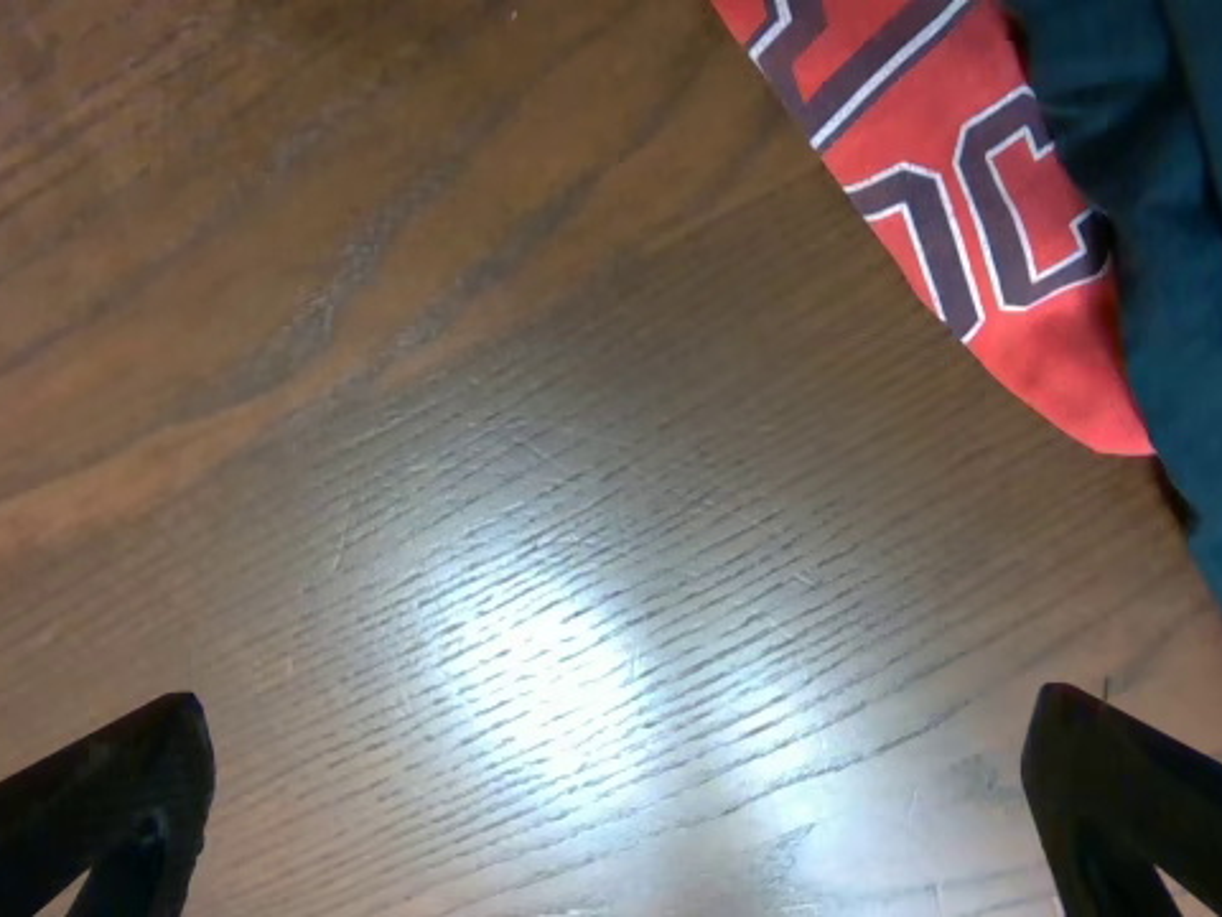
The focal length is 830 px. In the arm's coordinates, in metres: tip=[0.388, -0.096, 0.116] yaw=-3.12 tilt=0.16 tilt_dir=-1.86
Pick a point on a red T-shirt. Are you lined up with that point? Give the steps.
Red T-shirt: at (892, 72)
Spot straight below the gripper: (589, 455)
Offset right in the picture ≈ 0.065 m
Offset up in the picture ≈ 0.092 m
Picture right, in the arm's axes = (cos(yaw), sin(yaw)) = (cos(-3.12), sin(-3.12)) = (-1.000, -0.022)
Picture up, in the arm's axes = (-sin(yaw), cos(yaw)) = (0.022, -1.000)
Move = offset right × picture right + offset up × picture up = 0.065 × (-1.000, -0.022) + 0.092 × (0.022, -1.000) = (-0.063, -0.093) m
Target = tip + move = (0.388, -0.096) + (-0.063, -0.093) = (0.325, -0.189) m
Distance to move = √((-0.063)² + (-0.093)²) = 0.112 m
Lined up (within 0.02 m)? 0.112 ≥ 0.02, so no
